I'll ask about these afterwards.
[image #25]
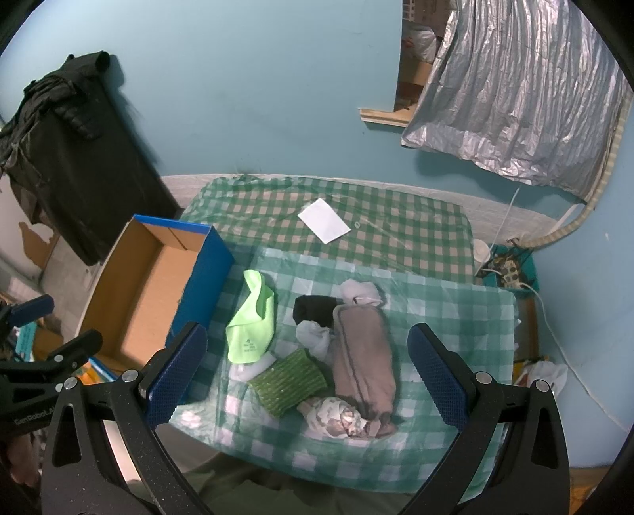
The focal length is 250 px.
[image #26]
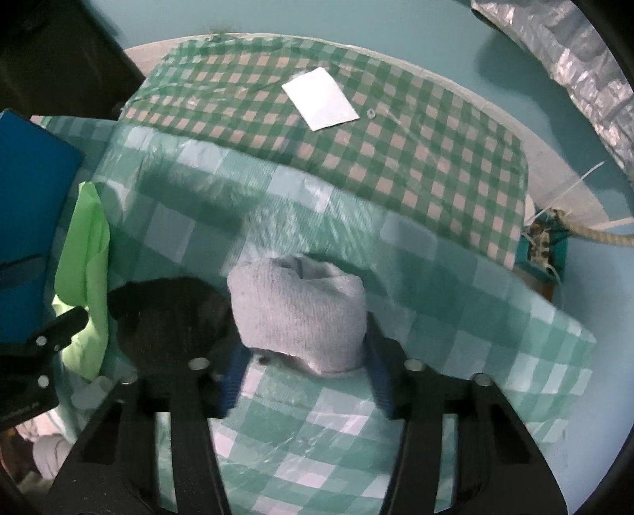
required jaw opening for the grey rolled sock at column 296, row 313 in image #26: 5.7 centimetres
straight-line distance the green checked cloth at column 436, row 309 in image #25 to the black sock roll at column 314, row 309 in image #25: 22.0 centimetres
